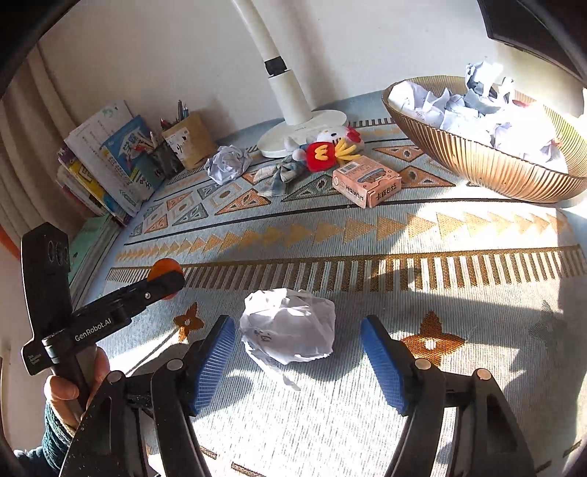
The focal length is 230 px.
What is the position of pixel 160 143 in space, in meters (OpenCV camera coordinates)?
(-0.337, -0.291, 0.435)

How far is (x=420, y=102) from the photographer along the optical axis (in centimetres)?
16.3

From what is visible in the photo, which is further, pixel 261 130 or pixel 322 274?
pixel 261 130

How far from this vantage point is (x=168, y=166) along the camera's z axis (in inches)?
19.16

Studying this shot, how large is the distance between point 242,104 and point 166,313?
1.443ft

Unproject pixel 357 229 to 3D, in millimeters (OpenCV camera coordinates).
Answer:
(52, -26, 187)

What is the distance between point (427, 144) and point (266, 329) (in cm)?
17.9

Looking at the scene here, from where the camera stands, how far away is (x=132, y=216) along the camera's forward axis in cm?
47.1

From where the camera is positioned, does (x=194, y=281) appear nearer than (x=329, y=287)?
No

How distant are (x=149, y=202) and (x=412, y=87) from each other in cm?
58.7

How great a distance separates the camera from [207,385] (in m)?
0.073

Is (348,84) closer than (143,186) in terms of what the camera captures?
Yes

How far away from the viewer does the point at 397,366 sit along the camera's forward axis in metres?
0.069

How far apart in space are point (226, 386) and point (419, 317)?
144mm

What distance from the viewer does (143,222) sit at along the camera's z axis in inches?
15.91

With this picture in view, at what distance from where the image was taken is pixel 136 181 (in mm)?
451

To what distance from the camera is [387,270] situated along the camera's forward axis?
6.08 inches
